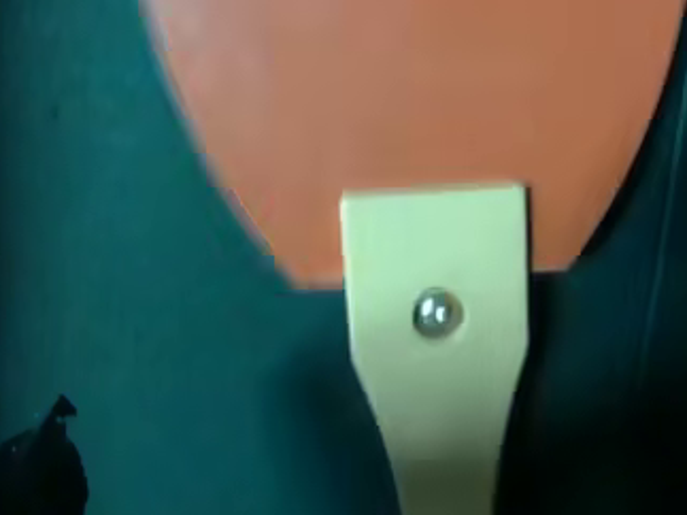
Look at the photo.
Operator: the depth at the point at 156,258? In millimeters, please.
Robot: 131 millimeters, roughly.
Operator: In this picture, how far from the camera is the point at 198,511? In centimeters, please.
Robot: It's about 14.3 centimeters away.
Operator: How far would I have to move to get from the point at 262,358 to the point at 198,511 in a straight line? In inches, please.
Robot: My estimate is 1.4 inches.
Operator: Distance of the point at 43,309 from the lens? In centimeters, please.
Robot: Roughly 13.5 centimeters.
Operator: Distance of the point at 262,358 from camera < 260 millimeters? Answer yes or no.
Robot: yes
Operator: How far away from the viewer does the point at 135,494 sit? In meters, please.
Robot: Somewhere near 0.143 meters.
